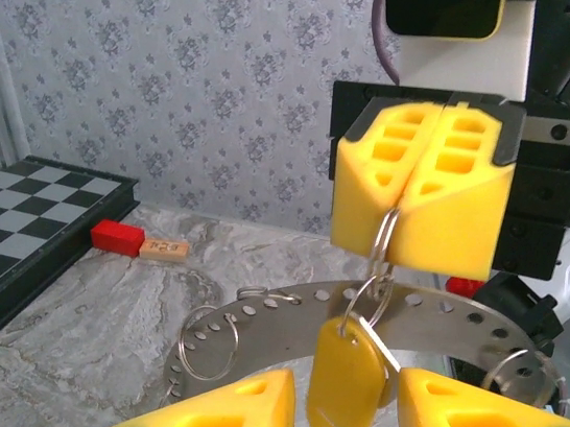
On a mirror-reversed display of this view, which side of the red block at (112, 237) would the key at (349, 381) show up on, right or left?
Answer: left
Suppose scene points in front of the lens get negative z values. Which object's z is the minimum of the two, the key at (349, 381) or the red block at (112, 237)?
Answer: the red block
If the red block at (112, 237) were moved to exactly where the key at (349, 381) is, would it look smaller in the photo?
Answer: no
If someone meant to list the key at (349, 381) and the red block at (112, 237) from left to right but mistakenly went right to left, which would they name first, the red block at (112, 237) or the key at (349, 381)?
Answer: the key
